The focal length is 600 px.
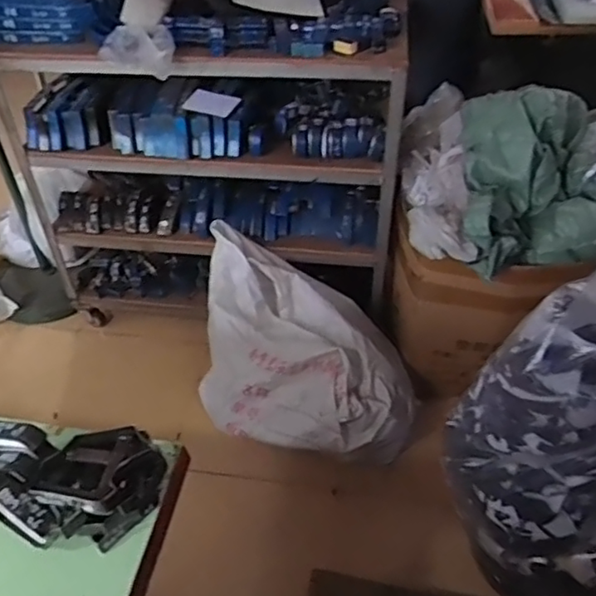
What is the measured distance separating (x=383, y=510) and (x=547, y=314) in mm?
840

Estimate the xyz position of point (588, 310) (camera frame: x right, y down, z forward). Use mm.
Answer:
(495, 21, 1031)

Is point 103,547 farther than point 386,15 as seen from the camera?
No

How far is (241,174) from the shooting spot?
1.710 m

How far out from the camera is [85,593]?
0.797 m

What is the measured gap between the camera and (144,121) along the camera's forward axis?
158.3cm

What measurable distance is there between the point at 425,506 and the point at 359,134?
1.028m

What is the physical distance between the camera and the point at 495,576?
1399mm

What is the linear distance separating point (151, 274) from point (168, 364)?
1.059ft

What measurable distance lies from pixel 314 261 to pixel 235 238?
0.279 meters

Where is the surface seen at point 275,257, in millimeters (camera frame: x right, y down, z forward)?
(-69, -122, 1782)

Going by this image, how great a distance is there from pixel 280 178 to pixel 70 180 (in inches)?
35.01

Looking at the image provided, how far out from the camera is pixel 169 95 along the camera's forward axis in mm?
1638

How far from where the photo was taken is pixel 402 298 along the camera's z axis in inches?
69.88

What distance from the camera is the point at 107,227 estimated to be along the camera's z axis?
1.870 metres

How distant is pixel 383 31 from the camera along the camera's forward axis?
1.407 m

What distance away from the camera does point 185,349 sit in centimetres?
207.5

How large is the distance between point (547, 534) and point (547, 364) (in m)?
0.407

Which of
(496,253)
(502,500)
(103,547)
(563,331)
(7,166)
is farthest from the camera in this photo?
(7,166)

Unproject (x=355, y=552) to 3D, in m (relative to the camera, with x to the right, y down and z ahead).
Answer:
(0.153, 0.676, 1.597)

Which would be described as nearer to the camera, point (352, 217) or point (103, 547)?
point (103, 547)

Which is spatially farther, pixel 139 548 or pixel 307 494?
pixel 307 494

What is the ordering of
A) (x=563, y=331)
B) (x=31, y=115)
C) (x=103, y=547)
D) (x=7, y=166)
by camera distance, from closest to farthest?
(x=103, y=547), (x=563, y=331), (x=31, y=115), (x=7, y=166)
